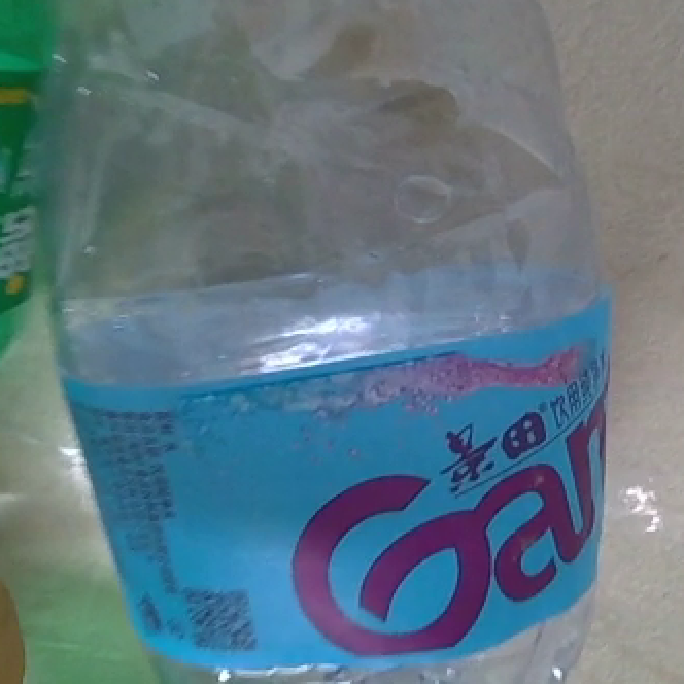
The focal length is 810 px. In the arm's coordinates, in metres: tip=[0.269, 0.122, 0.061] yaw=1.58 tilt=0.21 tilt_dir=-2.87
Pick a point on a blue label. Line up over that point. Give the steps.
Blue label: at (392, 509)
Spot straight below the gripper: (382, 621)
Gap right in the image ≈ 0.001 m
Gap up in the image ≈ 0.015 m
Image right, in the arm's axes = (cos(yaw), sin(yaw)) = (cos(1.58), sin(1.58)) = (-0.009, 1.000)
Image up, in the arm's axes = (-sin(yaw), cos(yaw)) = (-1.000, -0.009)
Move = gap right × image right + gap up × image up = 0.001 × (-0.009, 1.000) + 0.015 × (-1.000, -0.009) = (-0.015, 0.001) m
Goal = tip + move = (0.269, 0.122) + (-0.015, 0.001) = (0.254, 0.123) m
Distance to move = √((-0.015)² + 0.001²) = 0.015 m
Lined up before the move (within 0.02 m)? 0.015 < 0.02, so yes
